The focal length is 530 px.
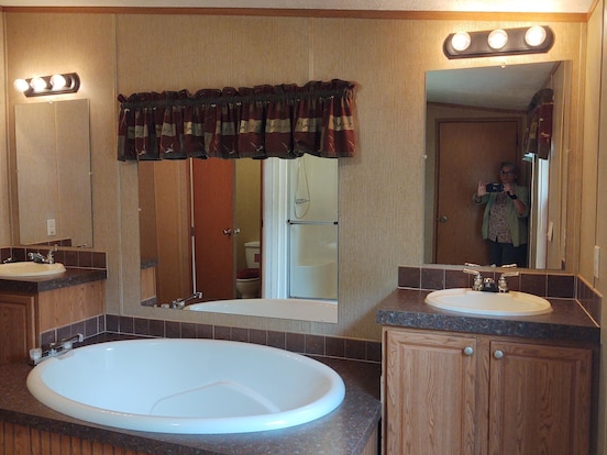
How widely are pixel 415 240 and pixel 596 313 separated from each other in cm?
86

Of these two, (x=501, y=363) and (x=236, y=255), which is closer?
(x=501, y=363)

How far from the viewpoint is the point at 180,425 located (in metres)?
1.84

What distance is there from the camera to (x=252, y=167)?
2815mm

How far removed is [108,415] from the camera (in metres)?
1.90

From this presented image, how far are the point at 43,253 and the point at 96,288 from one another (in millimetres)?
514

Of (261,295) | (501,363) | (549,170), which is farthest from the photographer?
(261,295)

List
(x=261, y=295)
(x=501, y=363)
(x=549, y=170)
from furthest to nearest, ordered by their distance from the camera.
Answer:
(x=261, y=295)
(x=549, y=170)
(x=501, y=363)

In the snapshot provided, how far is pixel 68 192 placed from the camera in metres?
3.20

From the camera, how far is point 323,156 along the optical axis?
259 cm

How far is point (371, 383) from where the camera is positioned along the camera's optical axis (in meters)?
2.35

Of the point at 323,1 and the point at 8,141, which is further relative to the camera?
the point at 8,141

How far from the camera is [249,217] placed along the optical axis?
286cm

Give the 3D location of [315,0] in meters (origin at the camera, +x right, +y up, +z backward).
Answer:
(0.05, 1.07, -2.48)

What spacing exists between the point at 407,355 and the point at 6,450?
1.63 meters

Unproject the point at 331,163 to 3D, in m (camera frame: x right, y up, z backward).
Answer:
(0.14, 0.32, -2.66)

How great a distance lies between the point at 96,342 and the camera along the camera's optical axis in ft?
9.61

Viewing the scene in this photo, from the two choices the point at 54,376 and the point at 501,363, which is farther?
the point at 54,376

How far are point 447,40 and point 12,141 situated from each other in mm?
2711

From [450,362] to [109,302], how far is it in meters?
2.05

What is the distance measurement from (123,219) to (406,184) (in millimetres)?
1647

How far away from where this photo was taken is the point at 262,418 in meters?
1.88

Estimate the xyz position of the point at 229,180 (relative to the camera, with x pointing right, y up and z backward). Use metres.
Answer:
(-0.41, 0.26, -2.89)
